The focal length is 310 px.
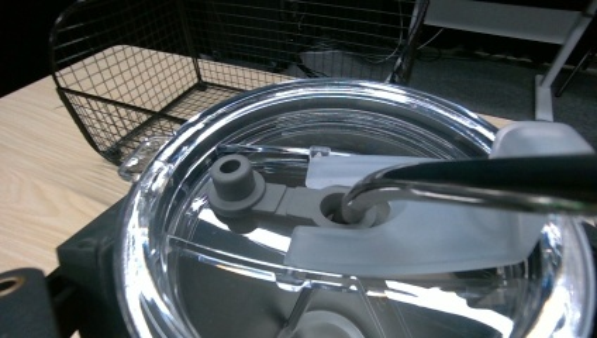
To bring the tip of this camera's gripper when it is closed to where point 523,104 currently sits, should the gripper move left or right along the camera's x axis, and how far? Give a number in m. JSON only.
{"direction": "right", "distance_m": 1.154}

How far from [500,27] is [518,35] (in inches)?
4.01

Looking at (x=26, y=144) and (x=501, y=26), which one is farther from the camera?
(x=501, y=26)

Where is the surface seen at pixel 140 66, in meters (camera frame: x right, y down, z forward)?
(-0.301, -0.194, 0.580)

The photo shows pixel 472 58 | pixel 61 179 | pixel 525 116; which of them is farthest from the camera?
pixel 472 58

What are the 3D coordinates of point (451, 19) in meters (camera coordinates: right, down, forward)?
(0.863, -0.843, 1.711)

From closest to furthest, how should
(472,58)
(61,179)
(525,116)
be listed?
(61,179) < (525,116) < (472,58)

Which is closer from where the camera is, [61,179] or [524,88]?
[61,179]

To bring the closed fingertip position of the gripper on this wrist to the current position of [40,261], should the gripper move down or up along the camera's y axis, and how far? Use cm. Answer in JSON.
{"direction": "down", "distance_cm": 8.0}

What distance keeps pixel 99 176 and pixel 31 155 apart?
0.377 ft

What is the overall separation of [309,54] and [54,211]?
1.854m

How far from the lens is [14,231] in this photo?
309 mm

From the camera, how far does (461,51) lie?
2051mm

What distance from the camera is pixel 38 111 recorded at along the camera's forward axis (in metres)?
0.461

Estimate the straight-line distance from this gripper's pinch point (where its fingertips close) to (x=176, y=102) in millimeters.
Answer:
442

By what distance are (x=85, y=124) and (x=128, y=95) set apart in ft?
0.597

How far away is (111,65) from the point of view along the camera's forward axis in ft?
1.930

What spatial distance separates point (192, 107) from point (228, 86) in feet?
0.258

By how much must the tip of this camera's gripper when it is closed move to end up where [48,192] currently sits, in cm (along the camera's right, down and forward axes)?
(-29.4, 2.0, 23.4)

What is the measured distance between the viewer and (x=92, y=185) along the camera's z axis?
1.155ft

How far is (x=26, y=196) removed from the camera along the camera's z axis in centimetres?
34.4

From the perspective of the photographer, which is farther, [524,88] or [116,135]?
[524,88]

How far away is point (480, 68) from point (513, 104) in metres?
0.420

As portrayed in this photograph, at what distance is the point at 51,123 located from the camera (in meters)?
0.440

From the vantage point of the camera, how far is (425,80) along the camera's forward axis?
5.801ft

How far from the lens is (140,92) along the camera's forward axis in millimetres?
514

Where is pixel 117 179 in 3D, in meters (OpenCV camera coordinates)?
(-0.212, 0.013, 0.357)
